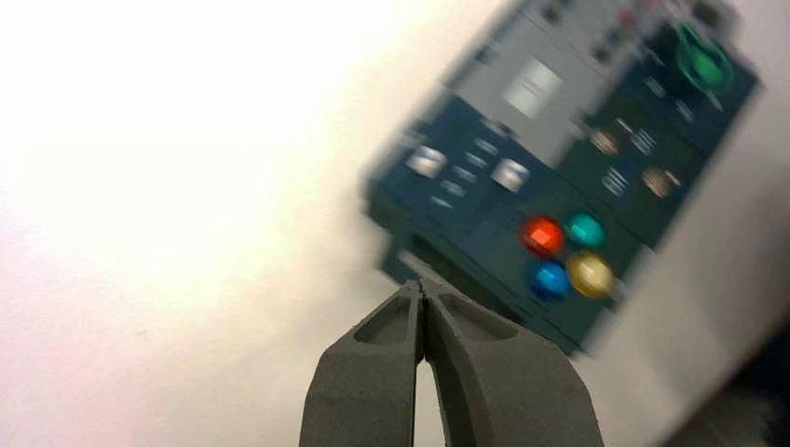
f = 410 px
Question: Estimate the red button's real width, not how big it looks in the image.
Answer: 33 mm

